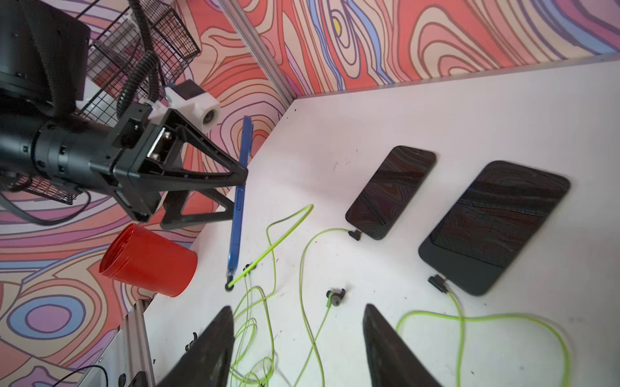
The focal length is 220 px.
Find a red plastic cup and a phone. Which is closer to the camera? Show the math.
Red plastic cup: at (145, 260), depth: about 44.4 cm
Phone: at (377, 207), depth: about 33.0 cm
Comparison: 33.0 < 44.4
Answer: phone
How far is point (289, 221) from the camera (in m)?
0.428
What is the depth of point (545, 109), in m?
0.278
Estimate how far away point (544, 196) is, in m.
0.228
